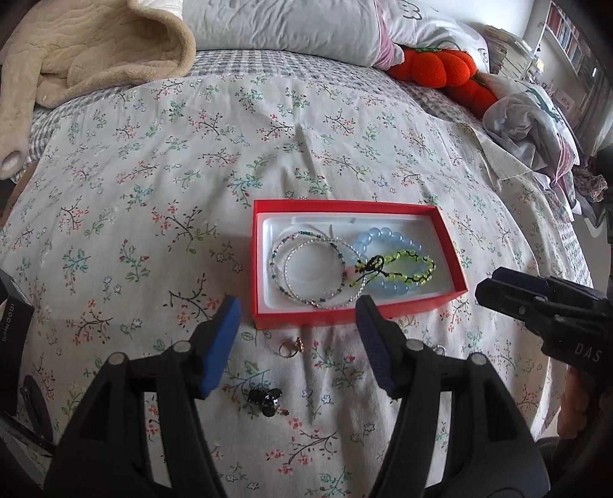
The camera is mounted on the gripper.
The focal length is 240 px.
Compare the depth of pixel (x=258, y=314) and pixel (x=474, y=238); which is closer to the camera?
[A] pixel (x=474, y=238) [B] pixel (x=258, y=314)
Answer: [B] pixel (x=258, y=314)
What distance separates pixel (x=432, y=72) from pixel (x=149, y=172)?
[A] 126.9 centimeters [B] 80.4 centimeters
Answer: [B] 80.4 centimeters
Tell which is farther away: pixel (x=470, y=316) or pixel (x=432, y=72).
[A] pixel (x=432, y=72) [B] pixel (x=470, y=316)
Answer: [A] pixel (x=432, y=72)
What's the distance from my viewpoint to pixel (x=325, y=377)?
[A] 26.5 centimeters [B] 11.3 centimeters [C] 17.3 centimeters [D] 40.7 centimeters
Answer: [C] 17.3 centimeters
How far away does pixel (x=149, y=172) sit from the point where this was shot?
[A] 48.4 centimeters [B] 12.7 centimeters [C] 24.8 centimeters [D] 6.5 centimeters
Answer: [C] 24.8 centimeters
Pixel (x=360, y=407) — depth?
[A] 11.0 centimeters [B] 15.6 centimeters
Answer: [B] 15.6 centimeters
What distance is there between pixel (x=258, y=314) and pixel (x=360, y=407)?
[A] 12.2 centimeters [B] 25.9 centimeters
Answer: [A] 12.2 centimeters
